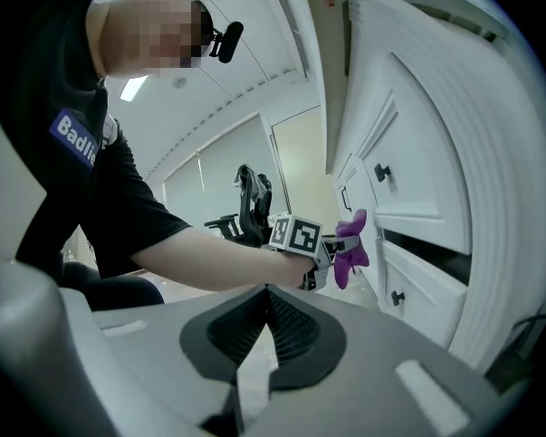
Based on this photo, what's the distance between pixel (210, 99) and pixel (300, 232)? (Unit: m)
Around 3.066 m
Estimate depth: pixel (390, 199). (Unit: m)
Around 0.220 m
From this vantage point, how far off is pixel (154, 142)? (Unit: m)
Around 2.330 m
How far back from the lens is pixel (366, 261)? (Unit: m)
Around 0.306 m
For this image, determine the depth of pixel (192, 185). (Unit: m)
Around 3.044 m
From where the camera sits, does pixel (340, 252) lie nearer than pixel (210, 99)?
Yes
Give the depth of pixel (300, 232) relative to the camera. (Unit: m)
Around 0.243 m
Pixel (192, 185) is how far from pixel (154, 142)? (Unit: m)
Around 1.412 m
